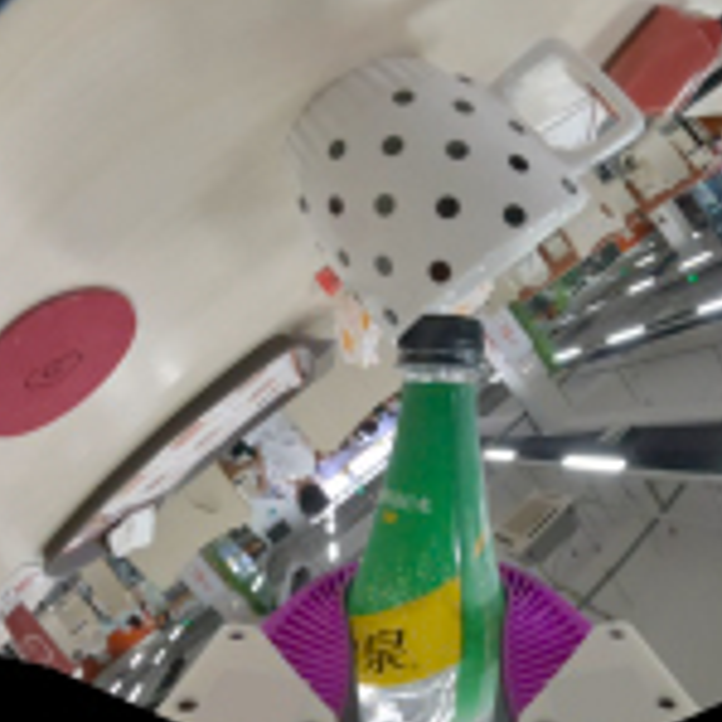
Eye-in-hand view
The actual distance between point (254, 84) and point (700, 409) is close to 559 centimeters.
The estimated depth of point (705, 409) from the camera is 380 centimeters.
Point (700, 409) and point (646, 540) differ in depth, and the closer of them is point (646, 540).
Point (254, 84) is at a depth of 10 centimeters.
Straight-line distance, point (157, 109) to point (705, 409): 558 centimeters.
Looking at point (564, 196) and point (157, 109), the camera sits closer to point (157, 109).
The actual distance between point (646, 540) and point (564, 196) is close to 455 centimeters.
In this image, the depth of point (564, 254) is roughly 590 centimeters.
